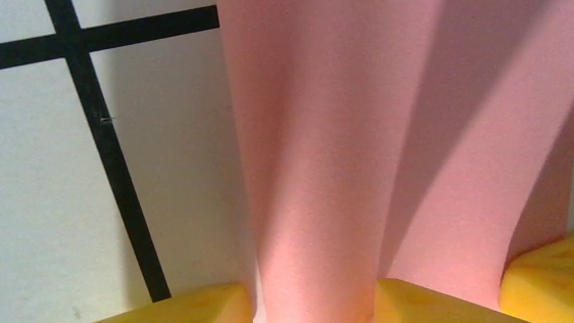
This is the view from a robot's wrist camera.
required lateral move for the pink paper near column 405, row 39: right
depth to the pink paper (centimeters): 8.5
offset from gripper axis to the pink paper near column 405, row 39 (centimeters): 2.1 right / 5.5 up
